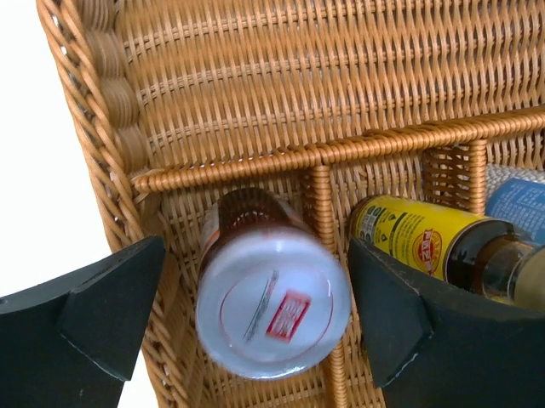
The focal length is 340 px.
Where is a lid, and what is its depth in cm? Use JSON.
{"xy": [275, 299], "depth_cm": 12.7}
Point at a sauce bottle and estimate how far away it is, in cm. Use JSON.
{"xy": [481, 254], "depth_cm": 11.6}
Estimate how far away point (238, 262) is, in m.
0.12
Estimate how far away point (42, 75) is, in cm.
18.9
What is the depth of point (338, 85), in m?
0.20
